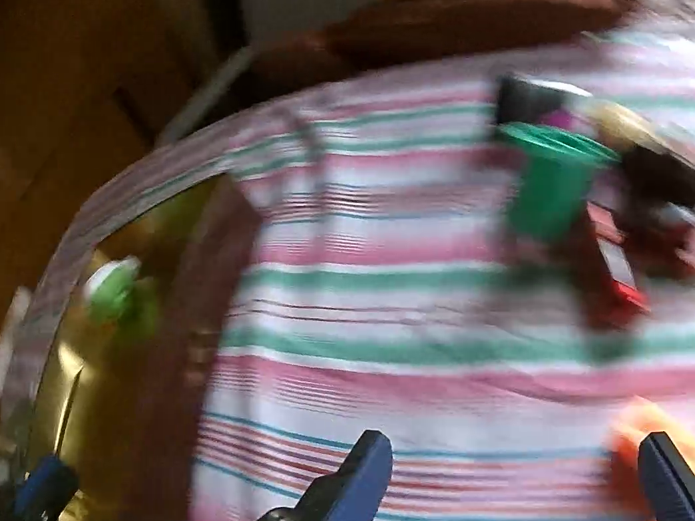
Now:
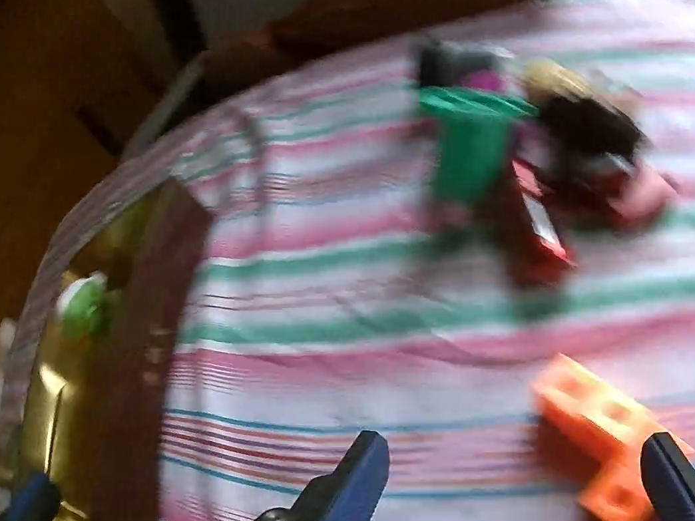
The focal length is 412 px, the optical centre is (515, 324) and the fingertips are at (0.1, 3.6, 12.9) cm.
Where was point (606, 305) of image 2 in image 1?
[673, 351]
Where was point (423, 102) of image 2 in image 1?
[508, 135]
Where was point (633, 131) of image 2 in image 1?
out of view
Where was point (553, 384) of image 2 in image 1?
[627, 422]
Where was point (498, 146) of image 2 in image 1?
[578, 187]
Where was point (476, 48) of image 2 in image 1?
[552, 84]
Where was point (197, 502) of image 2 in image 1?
[239, 511]
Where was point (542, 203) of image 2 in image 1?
[621, 248]
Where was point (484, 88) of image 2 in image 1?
[563, 127]
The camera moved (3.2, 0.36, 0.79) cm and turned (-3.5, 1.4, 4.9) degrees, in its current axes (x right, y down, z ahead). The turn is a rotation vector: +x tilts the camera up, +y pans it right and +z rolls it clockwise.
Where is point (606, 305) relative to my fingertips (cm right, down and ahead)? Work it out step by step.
Match in image 1: (673, 351)
Lens distortion: too large to triangulate
Depth by eye ≈ 18.7 cm
Right of the camera = (x - centre x) × depth / focal length = (606 - 515) × 18.7 / 412 = 4.1 cm
Down from the camera = (y - centre y) × depth / focal length = (305 - 324) × 18.7 / 412 = -0.9 cm
From the fingertips = (right, down, depth) - fingertips = (4.1, -0.9, 18.7) - (0.1, 3.6, 12.9) = (4.0, -4.5, 5.8) cm
Between the fingers? no
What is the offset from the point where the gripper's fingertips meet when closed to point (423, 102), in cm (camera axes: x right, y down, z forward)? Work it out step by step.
Match in image 1: (508, 135)
Lens distortion: too large to triangulate
Depth by eye ≈ 17.7 cm
Right of the camera ≈ -4.5 cm
Down from the camera ≈ -10.9 cm
From the fingertips = (right, down, depth) - fingertips = (-4.5, -10.9, 17.7) - (0.1, 3.6, 12.9) = (-4.6, -14.5, 4.8) cm
Between the fingers? no
